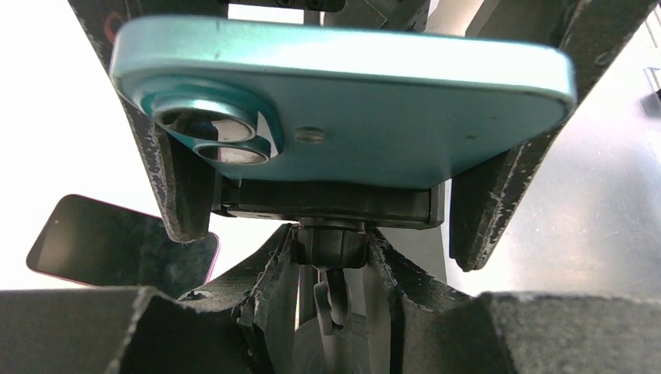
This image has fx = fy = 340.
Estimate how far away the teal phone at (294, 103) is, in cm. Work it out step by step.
Actual size ≈ 8.0 cm
Opposite edges: (117, 90), (558, 124)
Size in the image = √((558 − 117)² + (124 − 90)²) = 442 px
Distance from the camera = focal length × actual size ÷ size in the image = 340 × 8.0 ÷ 442 = 6.2 cm
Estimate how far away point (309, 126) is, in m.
0.072
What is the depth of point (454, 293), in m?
0.075
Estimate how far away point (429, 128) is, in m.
0.070
